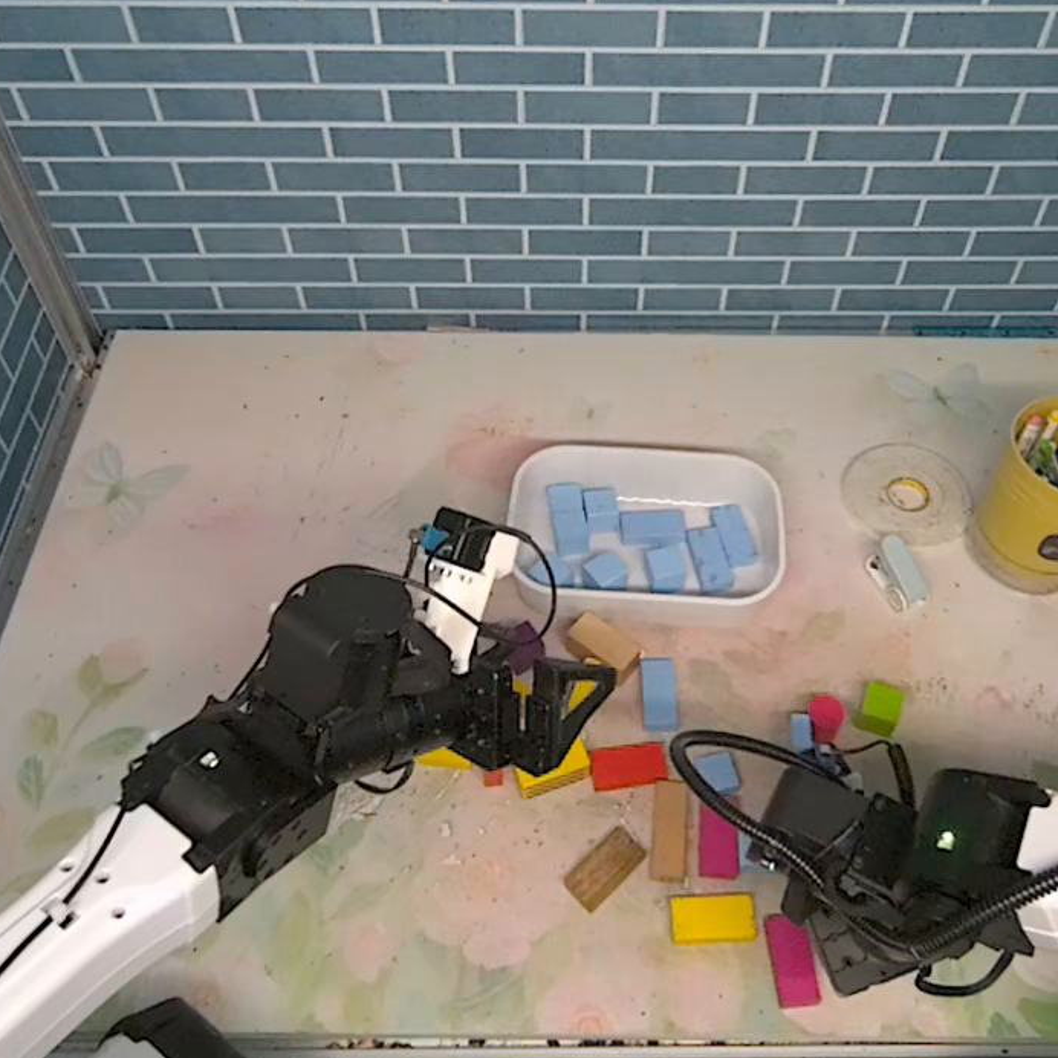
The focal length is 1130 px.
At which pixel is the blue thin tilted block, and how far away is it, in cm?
(713, 571), 103.4 cm
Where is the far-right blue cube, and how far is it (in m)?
(668, 567), 1.029 m
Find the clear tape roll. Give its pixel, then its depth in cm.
(915, 494), 110.0 cm
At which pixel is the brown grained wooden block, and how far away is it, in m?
(603, 869), 0.857 m
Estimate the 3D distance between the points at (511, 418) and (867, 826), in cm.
63.3
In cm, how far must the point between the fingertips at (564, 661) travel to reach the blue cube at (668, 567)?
29.4
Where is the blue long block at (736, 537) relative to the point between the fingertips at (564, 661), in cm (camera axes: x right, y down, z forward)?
15.7, -5.6, 30.6
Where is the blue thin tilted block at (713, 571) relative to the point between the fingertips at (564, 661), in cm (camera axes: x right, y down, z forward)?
13.3, -2.7, 28.2
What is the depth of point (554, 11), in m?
0.973
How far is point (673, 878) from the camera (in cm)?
86.2
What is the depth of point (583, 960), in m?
0.829
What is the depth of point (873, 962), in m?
0.708
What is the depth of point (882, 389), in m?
1.204
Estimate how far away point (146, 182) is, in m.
1.118
